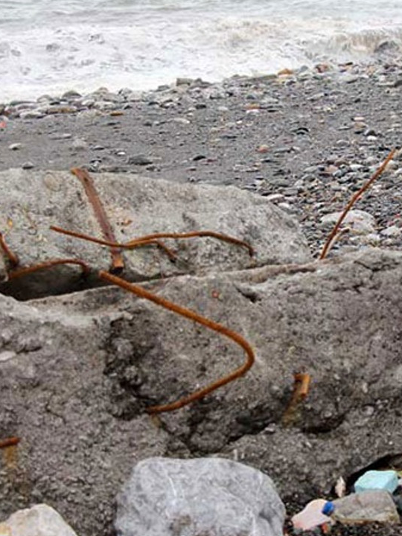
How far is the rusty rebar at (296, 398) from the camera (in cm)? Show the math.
Edges: (305, 372), (288, 424)
Real span ≈ 19.8 cm
Apparent span = sqrt((305 - 288)^2 + (424 - 372)^2) = 55 px
Focal length ≈ 1110 px
Depth = focal length * real span / apparent span = 1110 * 19.8 / 55 = 399.6 cm
